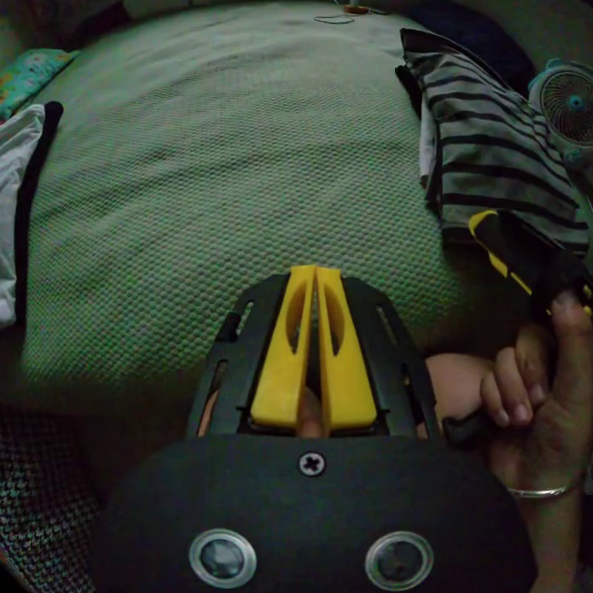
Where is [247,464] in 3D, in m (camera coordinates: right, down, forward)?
(-0.013, 0.040, 0.049)

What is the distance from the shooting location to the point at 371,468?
0.153 ft

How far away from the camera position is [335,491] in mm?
44

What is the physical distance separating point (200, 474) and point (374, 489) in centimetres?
4.1

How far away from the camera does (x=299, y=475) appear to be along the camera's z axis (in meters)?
0.047

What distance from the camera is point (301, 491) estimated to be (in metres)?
0.044

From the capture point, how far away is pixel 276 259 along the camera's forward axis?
192mm

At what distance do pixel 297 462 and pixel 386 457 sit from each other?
0.021m

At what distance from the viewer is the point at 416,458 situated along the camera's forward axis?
0.047m

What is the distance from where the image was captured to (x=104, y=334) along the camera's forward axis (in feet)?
0.647

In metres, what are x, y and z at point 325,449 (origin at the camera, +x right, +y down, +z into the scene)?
(0.006, 0.037, 0.051)

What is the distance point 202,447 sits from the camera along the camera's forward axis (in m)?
0.052

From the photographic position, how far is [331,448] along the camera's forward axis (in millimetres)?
51

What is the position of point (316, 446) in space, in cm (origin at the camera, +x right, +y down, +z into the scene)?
(0.4, 3.7, 5.2)
